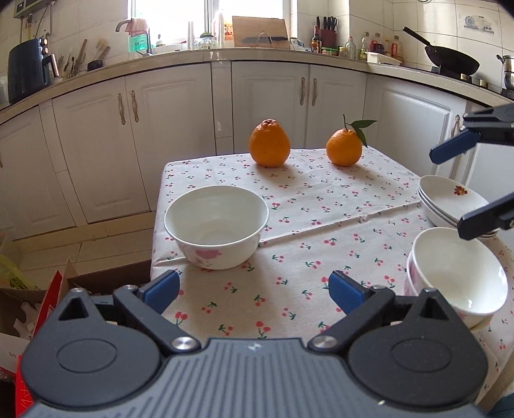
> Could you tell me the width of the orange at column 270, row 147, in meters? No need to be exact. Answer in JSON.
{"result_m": 0.08}
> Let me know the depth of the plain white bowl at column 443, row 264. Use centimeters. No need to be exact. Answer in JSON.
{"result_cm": 20}
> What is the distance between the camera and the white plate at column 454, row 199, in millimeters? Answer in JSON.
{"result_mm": 356}
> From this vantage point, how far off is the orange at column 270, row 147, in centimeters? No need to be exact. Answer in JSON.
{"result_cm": 44}
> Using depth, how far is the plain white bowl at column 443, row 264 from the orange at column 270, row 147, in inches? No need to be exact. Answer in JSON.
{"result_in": 14}
